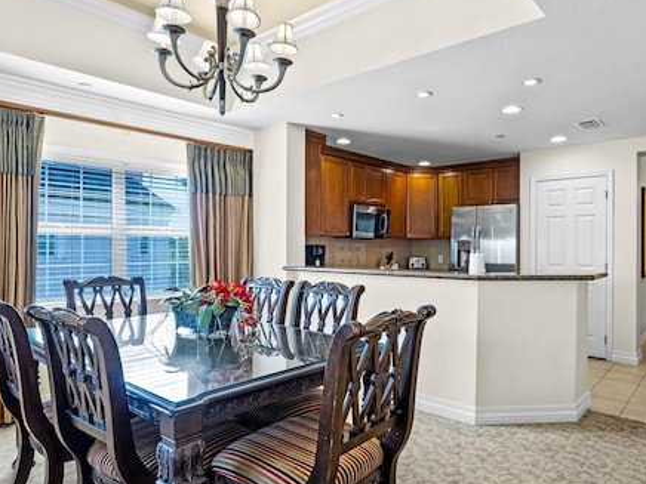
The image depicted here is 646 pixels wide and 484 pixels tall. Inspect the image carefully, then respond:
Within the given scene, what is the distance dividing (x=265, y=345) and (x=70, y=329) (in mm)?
879

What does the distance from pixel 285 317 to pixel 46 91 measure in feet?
7.82

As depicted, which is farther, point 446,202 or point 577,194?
point 446,202

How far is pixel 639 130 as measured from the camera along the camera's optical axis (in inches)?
165

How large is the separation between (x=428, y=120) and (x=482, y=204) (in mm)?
2152

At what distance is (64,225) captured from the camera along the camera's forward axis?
379cm

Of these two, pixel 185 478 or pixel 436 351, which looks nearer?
pixel 185 478

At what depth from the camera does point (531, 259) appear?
5.27 m

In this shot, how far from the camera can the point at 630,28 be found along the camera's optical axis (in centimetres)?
229

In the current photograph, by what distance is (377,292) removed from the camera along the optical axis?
3.76 m

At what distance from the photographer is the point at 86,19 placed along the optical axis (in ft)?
10.5

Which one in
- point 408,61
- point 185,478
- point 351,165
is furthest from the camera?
point 351,165

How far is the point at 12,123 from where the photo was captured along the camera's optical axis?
10.9ft

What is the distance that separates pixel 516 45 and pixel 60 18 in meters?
2.85

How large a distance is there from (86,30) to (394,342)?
301cm

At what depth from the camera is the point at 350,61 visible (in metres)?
3.11

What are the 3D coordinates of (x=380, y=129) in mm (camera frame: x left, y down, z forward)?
(-575, -1105, 4470)

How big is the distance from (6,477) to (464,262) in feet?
16.1

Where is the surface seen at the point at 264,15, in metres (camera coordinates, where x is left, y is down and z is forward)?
(0.39, -1.55, 3.19)

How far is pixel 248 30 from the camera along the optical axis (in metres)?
2.07

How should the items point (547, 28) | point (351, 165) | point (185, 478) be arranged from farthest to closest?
1. point (351, 165)
2. point (547, 28)
3. point (185, 478)

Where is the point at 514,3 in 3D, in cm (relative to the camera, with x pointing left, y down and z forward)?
(-100, -124, 231)

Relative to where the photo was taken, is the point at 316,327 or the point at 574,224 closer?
the point at 316,327
